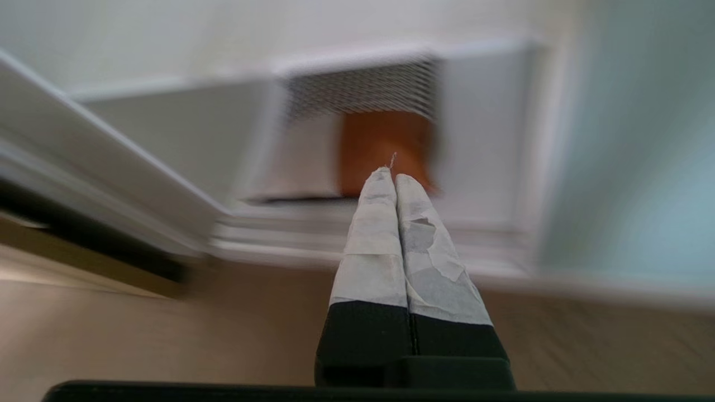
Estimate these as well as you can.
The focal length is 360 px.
Query: What distance is point <567, 272> from the camera at?
(a) 125.4 centimeters (b) 61.2 centimeters
Result: (b) 61.2 centimeters
Query: What distance is the door at pixel <642, 167> from the camera at?
(a) 35.3 centimeters (b) 51.1 centimeters
Result: (a) 35.3 centimeters
Query: What distance is point <148, 124> from the camera at?
(a) 15.7 centimeters (b) 7.3 centimeters (c) 33.9 centimeters (d) 72.9 centimeters
Result: (d) 72.9 centimeters
Query: What distance is the cushion at pixel <385, 144> from the camera at?
(a) 103.8 centimeters (b) 73.1 centimeters
Result: (b) 73.1 centimeters
Query: What distance is point <212, 301> from the camera at?
(a) 92.4 centimeters (b) 200.7 centimeters
Result: (a) 92.4 centimeters
Query: What distance is point <335, 222> from the camera at?
(a) 47.0 centimeters (b) 84.2 centimeters (c) 26.3 centimeters (d) 150.7 centimeters
Result: (b) 84.2 centimeters
Query: Estimate how far from the lens point <90, 43> is.
(a) 60.0 centimeters (b) 29.5 centimeters
Result: (a) 60.0 centimeters
Query: Let me know the depth of point <132, 296>.
(a) 146.0 centimeters (b) 100.2 centimeters
Result: (b) 100.2 centimeters
